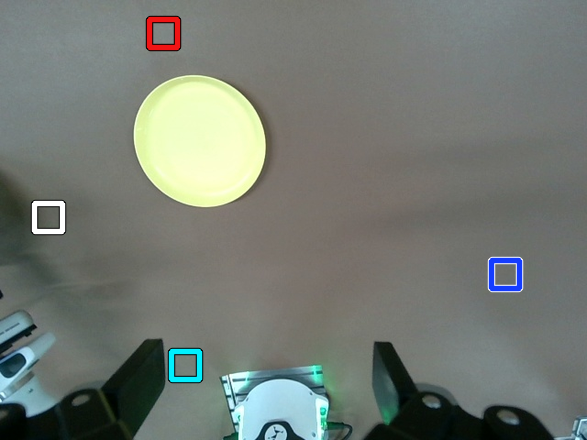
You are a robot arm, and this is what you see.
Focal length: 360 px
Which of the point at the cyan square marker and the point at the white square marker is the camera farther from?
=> The point at the cyan square marker
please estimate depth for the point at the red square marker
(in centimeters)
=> 45.9 cm
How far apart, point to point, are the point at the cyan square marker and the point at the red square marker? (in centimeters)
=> 56.1 cm
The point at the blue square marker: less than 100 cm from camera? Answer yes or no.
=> Yes
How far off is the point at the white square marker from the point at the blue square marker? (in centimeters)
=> 76.0 cm
